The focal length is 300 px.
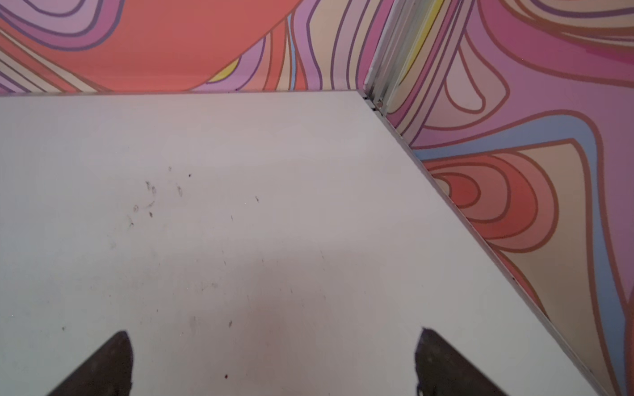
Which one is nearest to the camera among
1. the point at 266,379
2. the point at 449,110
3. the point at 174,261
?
the point at 266,379

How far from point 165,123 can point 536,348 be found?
395mm

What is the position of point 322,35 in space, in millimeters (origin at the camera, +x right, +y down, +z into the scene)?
(5, -219, 422)

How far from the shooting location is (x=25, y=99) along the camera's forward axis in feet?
0.958

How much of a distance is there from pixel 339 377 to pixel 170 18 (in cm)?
39.4

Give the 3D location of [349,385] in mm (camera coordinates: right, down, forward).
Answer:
(19, 114, 211)

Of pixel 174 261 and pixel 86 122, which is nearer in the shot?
pixel 174 261

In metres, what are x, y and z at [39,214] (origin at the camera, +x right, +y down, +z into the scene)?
(-0.232, 0.013, 0.218)

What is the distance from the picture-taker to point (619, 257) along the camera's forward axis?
290mm

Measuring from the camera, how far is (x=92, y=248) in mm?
214

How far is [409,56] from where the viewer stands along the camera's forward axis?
0.464 m

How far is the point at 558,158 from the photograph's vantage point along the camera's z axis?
0.317m

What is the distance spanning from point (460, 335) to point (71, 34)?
489 millimetres

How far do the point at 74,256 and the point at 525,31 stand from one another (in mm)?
455

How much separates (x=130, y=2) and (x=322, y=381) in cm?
40.6

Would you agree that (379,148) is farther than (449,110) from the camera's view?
No

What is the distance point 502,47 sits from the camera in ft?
1.140

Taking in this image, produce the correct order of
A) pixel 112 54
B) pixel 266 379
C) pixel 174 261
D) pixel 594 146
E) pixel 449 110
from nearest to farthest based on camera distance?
pixel 266 379
pixel 174 261
pixel 594 146
pixel 112 54
pixel 449 110

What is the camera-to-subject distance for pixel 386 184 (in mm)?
349

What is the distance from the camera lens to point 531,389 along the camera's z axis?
246 millimetres

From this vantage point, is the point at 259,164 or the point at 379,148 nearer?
the point at 259,164

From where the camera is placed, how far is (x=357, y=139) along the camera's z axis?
0.389 metres

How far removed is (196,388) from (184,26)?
36.6 centimetres
